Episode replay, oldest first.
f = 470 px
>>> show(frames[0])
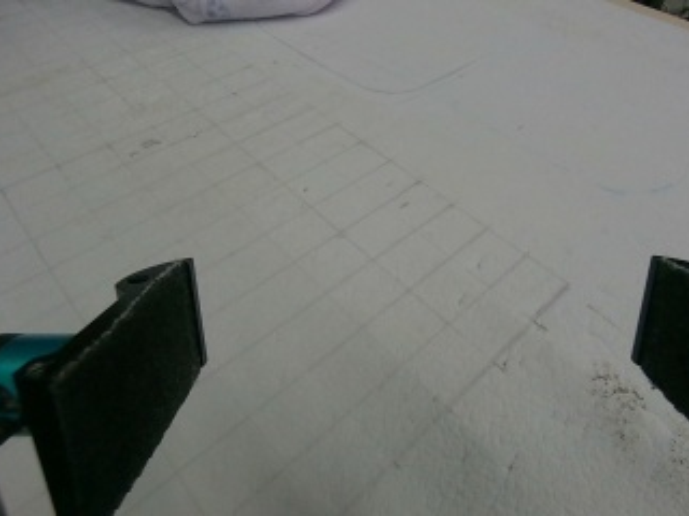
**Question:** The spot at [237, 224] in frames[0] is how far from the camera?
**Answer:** 19.7 cm.

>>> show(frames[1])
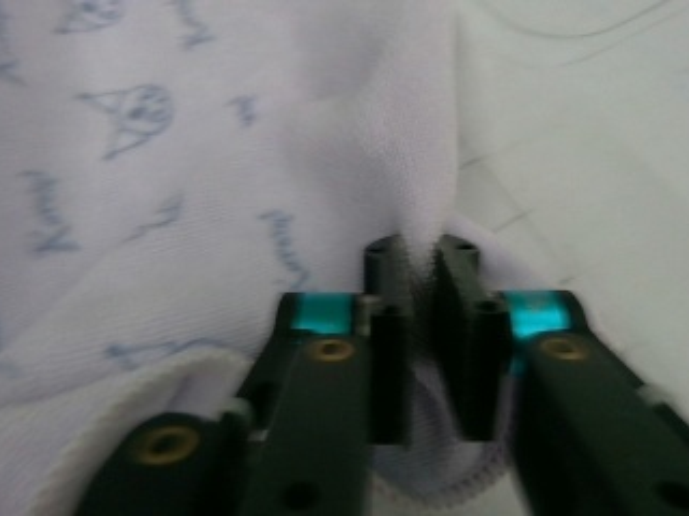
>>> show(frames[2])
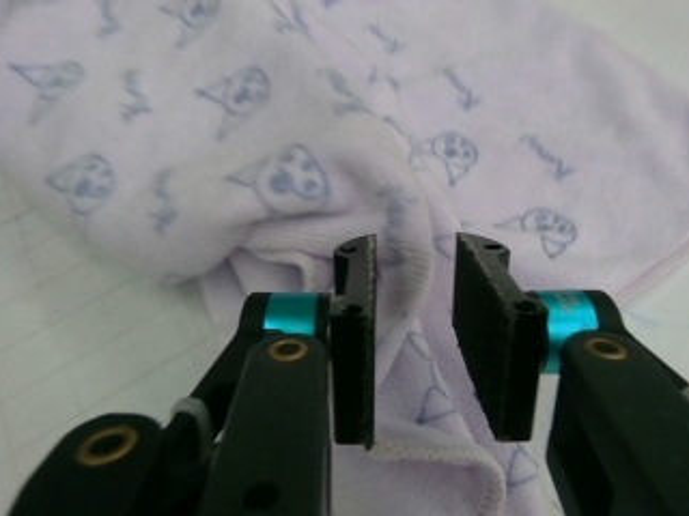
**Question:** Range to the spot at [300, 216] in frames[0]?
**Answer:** 20.0 cm.

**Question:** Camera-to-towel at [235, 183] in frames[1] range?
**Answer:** 11.7 cm.

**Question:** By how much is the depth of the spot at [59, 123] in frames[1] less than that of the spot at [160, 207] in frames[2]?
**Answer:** 2.1 cm.

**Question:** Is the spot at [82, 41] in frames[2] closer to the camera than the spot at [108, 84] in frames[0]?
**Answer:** Yes.

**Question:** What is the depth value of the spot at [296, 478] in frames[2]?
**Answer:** 5.0 cm.

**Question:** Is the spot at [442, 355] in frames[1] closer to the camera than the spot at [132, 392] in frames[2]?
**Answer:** Yes.

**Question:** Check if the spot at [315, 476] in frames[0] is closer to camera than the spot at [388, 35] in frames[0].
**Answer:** Yes.

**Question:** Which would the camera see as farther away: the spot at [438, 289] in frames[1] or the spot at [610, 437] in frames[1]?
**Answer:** The spot at [438, 289] in frames[1].

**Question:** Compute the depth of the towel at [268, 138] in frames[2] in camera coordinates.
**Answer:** 15.9 cm.

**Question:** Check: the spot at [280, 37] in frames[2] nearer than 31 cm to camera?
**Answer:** Yes.

